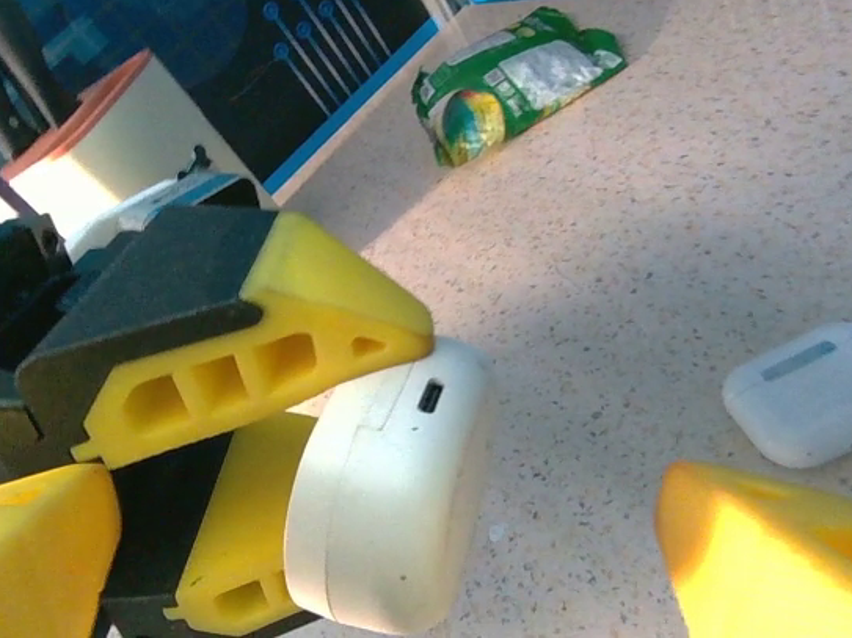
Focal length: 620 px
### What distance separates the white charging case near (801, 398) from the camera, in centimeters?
about 22.3 centimeters

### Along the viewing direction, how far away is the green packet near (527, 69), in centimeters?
about 47.5 centimeters

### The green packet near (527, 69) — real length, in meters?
about 0.159 meters

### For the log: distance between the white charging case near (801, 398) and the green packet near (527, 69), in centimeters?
about 32.6 centimeters

